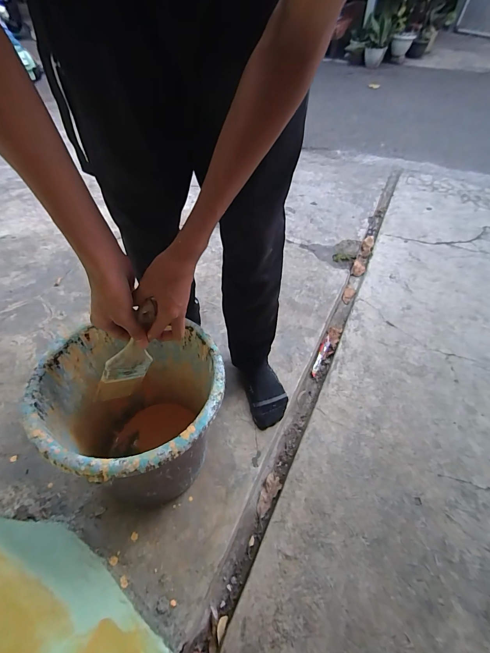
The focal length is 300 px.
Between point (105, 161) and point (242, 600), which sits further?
point (242, 600)

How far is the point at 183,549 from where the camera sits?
583 mm

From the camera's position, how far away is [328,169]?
1.95m

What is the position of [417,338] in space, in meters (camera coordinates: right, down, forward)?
(0.591, 0.039, 1.031)

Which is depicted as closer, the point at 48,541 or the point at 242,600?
the point at 48,541

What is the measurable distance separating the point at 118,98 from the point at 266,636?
2.987 feet

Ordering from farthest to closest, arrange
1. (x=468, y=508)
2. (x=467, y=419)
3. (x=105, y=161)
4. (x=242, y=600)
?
(x=467, y=419) > (x=468, y=508) > (x=242, y=600) > (x=105, y=161)

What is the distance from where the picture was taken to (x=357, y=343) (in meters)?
1.01

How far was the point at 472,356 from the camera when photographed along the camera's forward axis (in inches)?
37.76

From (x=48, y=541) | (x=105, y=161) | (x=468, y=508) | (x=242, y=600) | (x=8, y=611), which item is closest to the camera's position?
(x=8, y=611)

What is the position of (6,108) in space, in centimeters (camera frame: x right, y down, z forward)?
(-21.6, -19.8, 27.3)

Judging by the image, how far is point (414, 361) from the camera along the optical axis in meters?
0.96

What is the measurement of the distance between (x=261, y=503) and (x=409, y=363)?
0.62 metres

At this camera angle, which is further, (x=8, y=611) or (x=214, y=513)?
(x=214, y=513)

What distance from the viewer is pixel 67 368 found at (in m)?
0.51

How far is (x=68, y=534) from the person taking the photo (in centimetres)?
56.2

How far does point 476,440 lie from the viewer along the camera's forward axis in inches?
31.42

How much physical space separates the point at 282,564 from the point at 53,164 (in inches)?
31.01

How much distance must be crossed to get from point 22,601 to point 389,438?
2.568ft

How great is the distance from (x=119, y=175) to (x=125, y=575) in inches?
26.90

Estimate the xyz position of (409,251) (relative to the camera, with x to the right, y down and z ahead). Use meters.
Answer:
(0.759, -0.347, 1.387)

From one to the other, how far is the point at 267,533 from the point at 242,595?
0.379 feet

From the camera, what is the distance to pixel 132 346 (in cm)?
45.7
